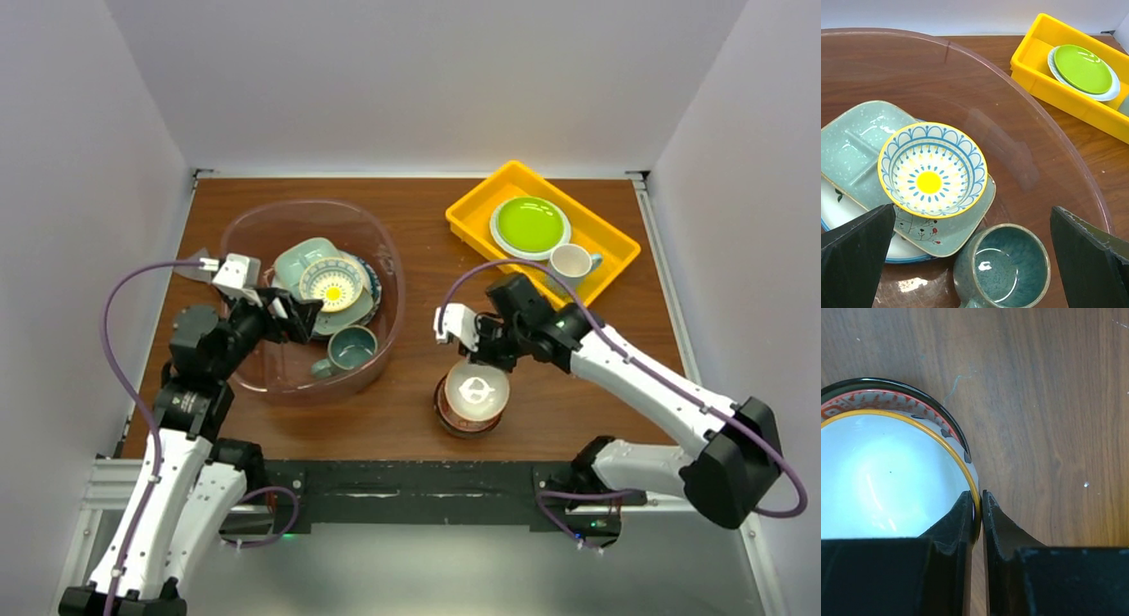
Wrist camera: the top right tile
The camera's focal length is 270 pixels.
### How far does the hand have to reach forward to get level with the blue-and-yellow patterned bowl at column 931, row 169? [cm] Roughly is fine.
15 cm

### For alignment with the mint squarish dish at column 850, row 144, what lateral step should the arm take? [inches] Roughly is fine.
6 in to the left

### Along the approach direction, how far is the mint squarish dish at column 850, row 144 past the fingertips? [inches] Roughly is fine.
6 in

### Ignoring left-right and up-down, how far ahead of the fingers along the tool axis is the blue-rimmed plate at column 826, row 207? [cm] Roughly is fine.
8 cm

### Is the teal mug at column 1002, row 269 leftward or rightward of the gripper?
right

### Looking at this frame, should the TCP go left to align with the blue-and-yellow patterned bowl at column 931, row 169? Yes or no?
yes

